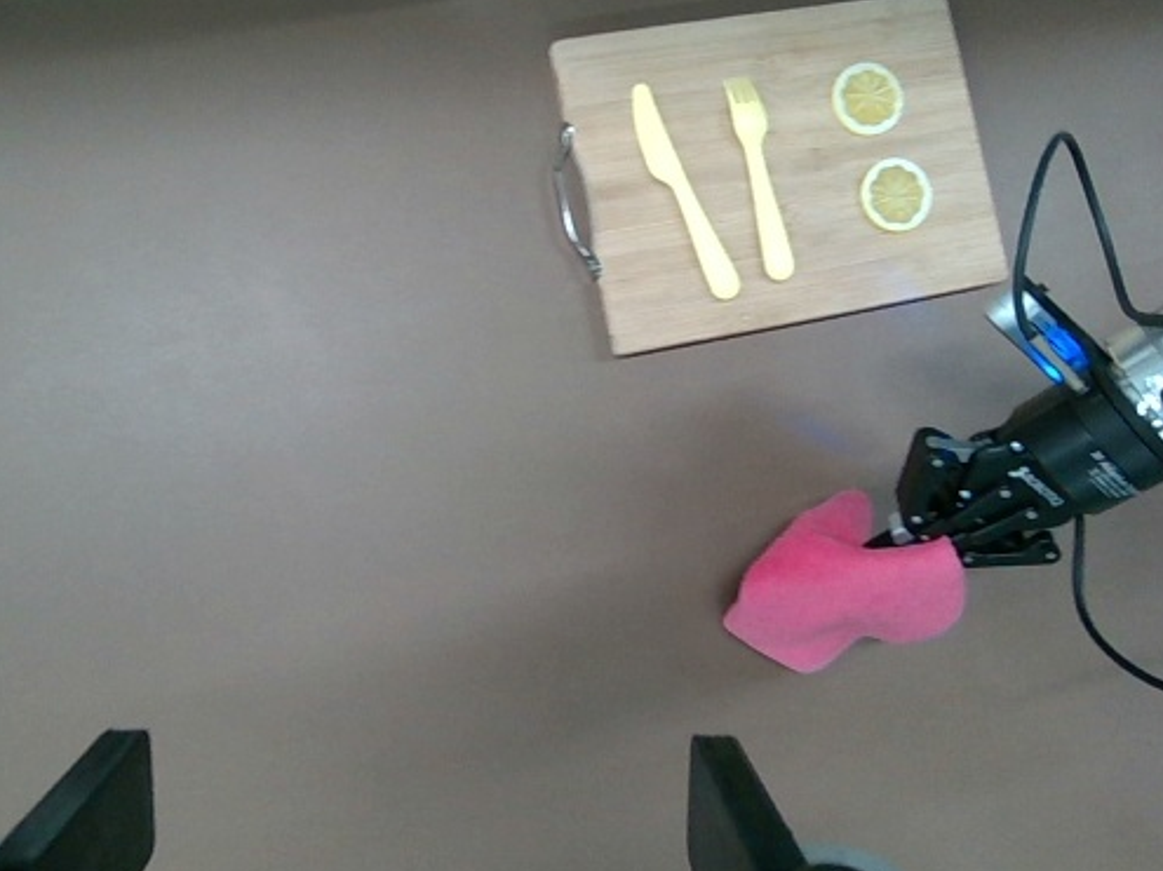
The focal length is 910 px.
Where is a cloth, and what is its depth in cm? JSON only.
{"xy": [839, 588], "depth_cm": 58.2}
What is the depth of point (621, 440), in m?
0.683
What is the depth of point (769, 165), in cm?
70.2
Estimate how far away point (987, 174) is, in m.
0.744
